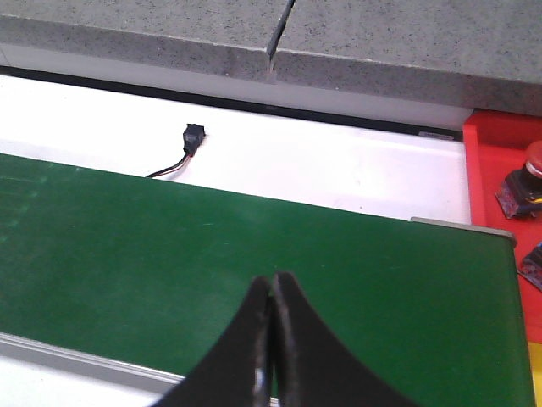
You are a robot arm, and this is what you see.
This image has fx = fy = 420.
<question>The small black connector @ x=195, y=133 within 8in of the fingers' ends?</question>
<answer>nope</answer>
<question>How far laterally do the gripper fingers have to travel to be aligned with the red tray @ x=497, y=137, in inches? Positive means left.</question>
<answer>-9.5</answer>
<question>Distance the end effector must still advance to come level with the red tray @ x=497, y=137, in inches?</question>
<answer>13.8</answer>
